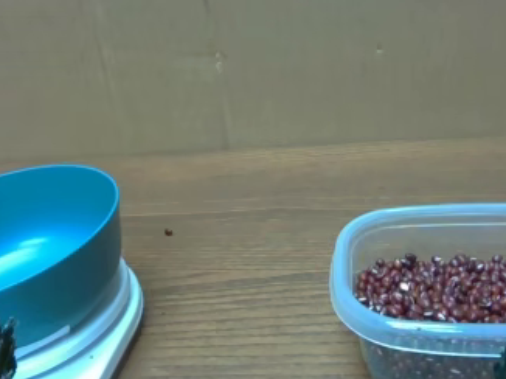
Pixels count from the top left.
The approach-axis offset between the TCP and the scale at pixel (x=67, y=364) is 16 cm.
Moving straight along its axis, the tool tip reaches the level of the bowl at pixel (x=5, y=252) after 26 cm.
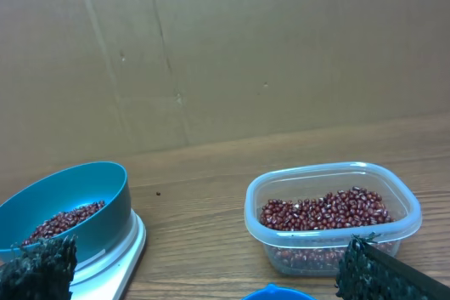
The approach-axis offset between the TCP and the bowl at pixel (x=305, y=251) is 12 cm.
Moving straight along its axis, the tool tip reaches the level of the scale at pixel (x=104, y=273) after 15 cm.
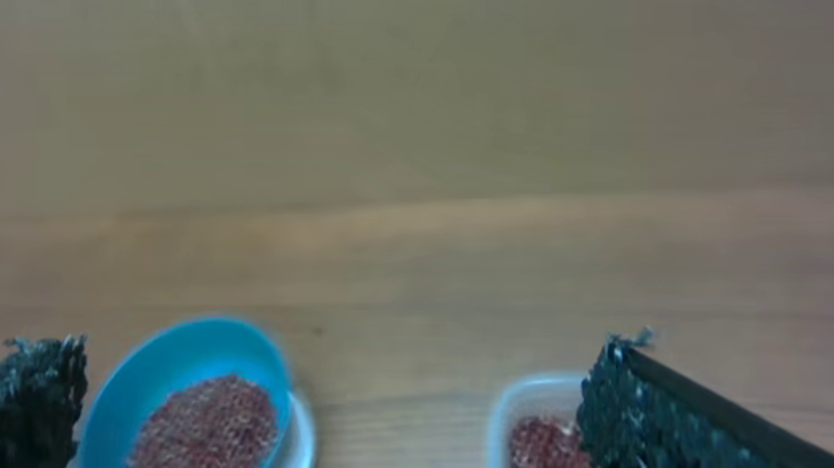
The approach-axis offset between the TCP and the bowl at pixel (x=212, y=346) is 28 cm.
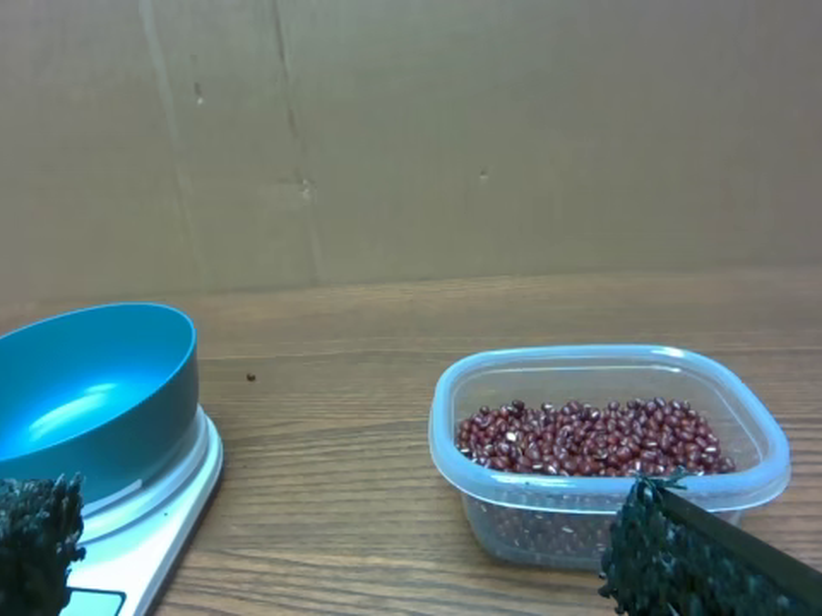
The approach-axis offset between the TCP and the bowl at pixel (x=67, y=401) is 26 cm.
